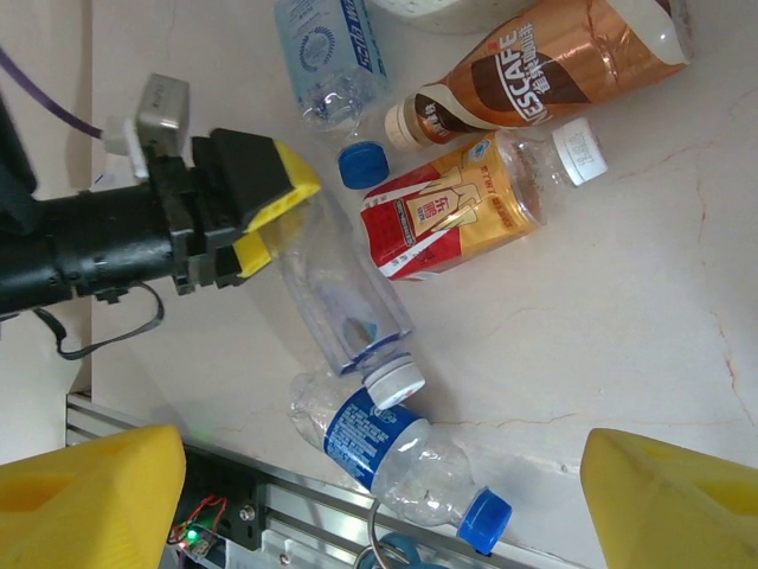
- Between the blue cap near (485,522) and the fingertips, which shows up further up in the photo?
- the fingertips
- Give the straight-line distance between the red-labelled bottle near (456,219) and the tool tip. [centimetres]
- 17cm
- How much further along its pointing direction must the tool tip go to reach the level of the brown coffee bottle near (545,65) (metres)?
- 0.17m
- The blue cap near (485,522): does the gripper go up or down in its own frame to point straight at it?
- down
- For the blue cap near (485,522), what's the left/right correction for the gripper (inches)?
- right 2in
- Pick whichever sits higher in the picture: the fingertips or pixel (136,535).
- the fingertips
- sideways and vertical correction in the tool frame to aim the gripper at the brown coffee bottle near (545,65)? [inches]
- right 3in / up 3in
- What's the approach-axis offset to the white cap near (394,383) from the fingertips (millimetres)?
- 147mm
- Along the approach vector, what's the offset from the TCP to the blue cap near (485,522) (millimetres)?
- 99mm
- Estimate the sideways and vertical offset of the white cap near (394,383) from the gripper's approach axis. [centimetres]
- right 1cm / down 10cm
